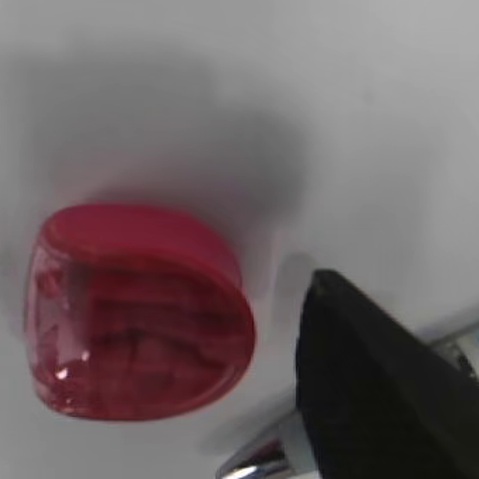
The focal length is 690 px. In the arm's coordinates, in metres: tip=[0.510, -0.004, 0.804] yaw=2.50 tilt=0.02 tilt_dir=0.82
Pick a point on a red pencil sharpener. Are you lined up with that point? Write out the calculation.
Red pencil sharpener: at (137, 310)
Spot straight below the gripper: (140, 293)
Gap right in the picture ≈ 0.000 m
Gap up in the picture ≈ -0.003 m
Picture right, in the arm's axes = (cos(yaw), sin(yaw)) = (cos(2.50), sin(2.50)) = (-0.801, 0.598)
Picture up, in the arm's axes = (-sin(yaw), cos(yaw)) = (-0.598, -0.801)
Move = gap right * picture right + gap up * picture up = 0.000 * (-0.801, 0.598) + (-0.003) * (-0.598, -0.801) = (0.002, 0.002) m
Target = tip + move = (0.510, -0.004) + (0.002, 0.002) = (0.512, -0.002) m
Length of the move = sqrt(0.002^2 + 0.002^2) = 0.003 m
Lined up (within 0.02 m)? 0.003 < 0.02, so yes
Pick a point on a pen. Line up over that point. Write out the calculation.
Pen: at (257, 459)
Spot straight below the gripper: (140, 293)
Gap right in the picture ≈ 0.024 m
Gap up in the picture ≈ -0.044 m
Picture right, in the arm's axes = (cos(yaw), sin(yaw)) = (cos(2.50), sin(2.50)) = (-0.801, 0.598)
Picture up, in the arm's axes = (-sin(yaw), cos(yaw)) = (-0.598, -0.801)
Move = gap right * picture right + gap up * picture up = 0.024 * (-0.801, 0.598) + (-0.044) * (-0.598, -0.801) = (0.007, 0.050) m
Target = tip + move = (0.510, -0.004) + (0.007, 0.050) = (0.517, 0.046) m
Length of the move = sqrt(0.007^2 + 0.050^2) = 0.050 m
Lined up before moving (within 0.02 m)? 0.050 >= 0.02, so no
